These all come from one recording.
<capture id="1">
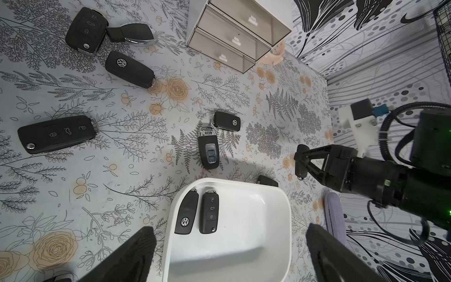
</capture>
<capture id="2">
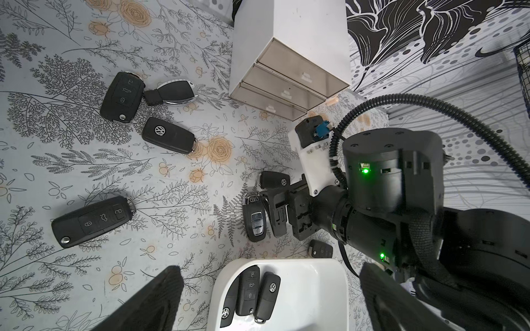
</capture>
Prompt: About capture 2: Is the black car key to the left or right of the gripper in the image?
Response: left

